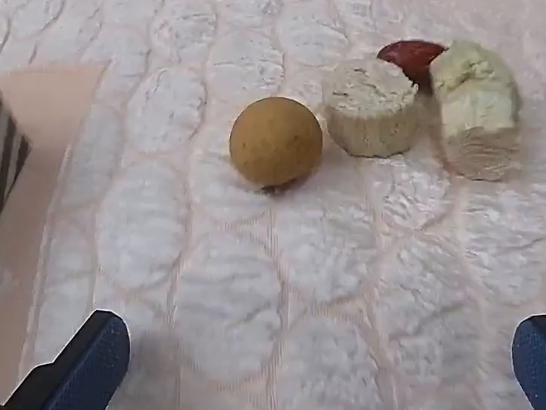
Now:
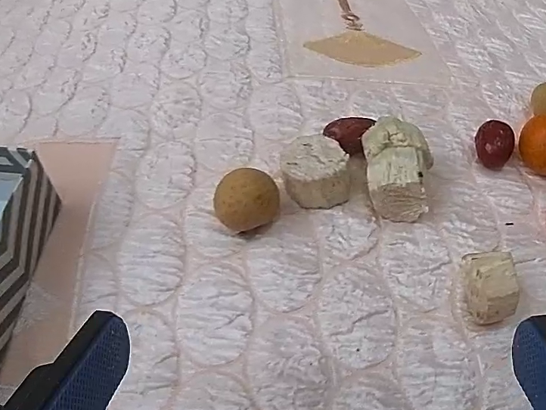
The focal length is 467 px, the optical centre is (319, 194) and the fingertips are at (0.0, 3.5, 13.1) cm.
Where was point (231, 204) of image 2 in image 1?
[254, 148]
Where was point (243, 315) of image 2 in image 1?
[267, 307]
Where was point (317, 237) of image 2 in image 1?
[371, 197]
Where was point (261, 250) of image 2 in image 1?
[294, 212]
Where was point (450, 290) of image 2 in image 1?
out of view
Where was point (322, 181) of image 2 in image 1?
[381, 120]
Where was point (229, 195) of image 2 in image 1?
[252, 135]
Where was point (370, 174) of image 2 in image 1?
[445, 114]
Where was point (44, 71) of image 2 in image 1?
out of view
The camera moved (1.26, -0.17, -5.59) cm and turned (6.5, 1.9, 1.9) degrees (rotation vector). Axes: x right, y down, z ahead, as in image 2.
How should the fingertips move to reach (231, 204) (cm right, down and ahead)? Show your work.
In image 1: (254, 148)
Lens distortion: small
Without the rotation = (254, 148) rotated by (-6.5, -1.9, -1.9) degrees = (238, 203)
Parallax in x = 238 - 231 = 7 px, too small to triangulate
Depth ~ 18.4 cm
Right of the camera = (x - centre x) * depth / focal length = (231 - 319) * 18.4 / 467 = -3.5 cm
Down from the camera = (y - centre y) * depth / focal length = (204 - 194) * 18.4 / 467 = 0.4 cm
From the fingertips = (right, down, depth) - fingertips = (-3.5, 0.4, 18.4) - (0.0, 3.5, 13.1) = (-3.5, -3.1, 5.3) cm
Is that point where the fingertips would close? no
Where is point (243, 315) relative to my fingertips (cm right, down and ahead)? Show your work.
In image 1: (267, 307)
Lens distortion: small
Without the rotation = (267, 307) rotated by (-6.5, -1.9, -1.9) degrees = (254, 368)
Parallax in y = 368 - 315 = 53 px
Pixels from centre = 368 - 194 = 174 px
Depth = (focal length * move down - pixels from centre * move ahead) / parallax = (467 * (-0.17) - 174 * (-5.59)) / 53 = (-79.39 - (-972.66)) / 53 = 893.27 / 53 = 16.9 cm
Right of the camera = (x - centre x) * depth / focal length = (243 - 319) * 16.9 / 467 = -2.8 cm
Down from the camera = (y - centre y) * depth / focal length = (315 - 194) * 16.9 / 467 = 4.4 cm
From the fingertips = (right, down, depth) - fingertips = (-2.8, 4.4, 16.9) - (0.0, 3.5, 13.1) = (-2.8, 0.9, 3.8) cm
Is that point where the fingertips would close? no
